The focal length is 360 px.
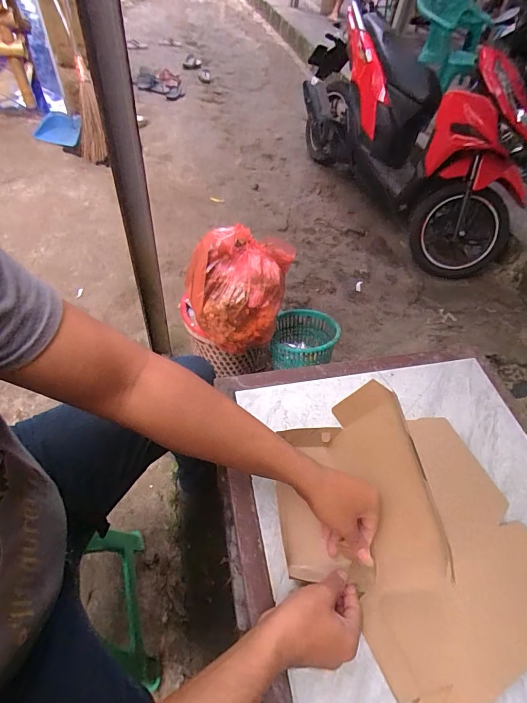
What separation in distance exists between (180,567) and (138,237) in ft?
3.091

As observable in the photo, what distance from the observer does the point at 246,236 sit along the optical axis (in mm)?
1100

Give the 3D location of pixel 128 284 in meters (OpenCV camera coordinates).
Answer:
(-0.645, -0.322, 1.740)

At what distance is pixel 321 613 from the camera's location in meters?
0.380

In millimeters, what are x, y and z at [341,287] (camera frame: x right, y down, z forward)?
(399, -326, 1844)

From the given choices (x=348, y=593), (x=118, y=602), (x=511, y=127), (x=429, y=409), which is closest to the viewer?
(x=348, y=593)

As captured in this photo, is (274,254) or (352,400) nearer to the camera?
(352,400)

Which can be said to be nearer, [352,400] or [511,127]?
[352,400]

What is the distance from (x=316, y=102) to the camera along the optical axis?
219.3 centimetres

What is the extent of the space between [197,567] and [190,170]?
2.343 metres

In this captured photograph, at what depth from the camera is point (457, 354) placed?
0.747m

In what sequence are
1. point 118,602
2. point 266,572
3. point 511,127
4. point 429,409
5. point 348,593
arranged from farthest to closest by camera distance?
1. point 511,127
2. point 118,602
3. point 429,409
4. point 266,572
5. point 348,593

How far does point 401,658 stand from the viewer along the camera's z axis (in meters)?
0.441

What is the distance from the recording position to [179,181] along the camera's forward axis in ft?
7.939

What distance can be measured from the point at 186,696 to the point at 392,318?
5.543 feet

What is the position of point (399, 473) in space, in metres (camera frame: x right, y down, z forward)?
(0.179, 0.160, 0.477)

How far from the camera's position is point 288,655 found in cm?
35.3

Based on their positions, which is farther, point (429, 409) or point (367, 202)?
point (367, 202)

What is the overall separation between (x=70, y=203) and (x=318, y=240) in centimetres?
140.4

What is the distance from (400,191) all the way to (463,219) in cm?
38.6

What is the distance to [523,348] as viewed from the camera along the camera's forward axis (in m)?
1.622

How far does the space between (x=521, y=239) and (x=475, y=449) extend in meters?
1.768

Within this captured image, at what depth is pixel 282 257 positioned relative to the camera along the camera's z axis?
3.619 feet
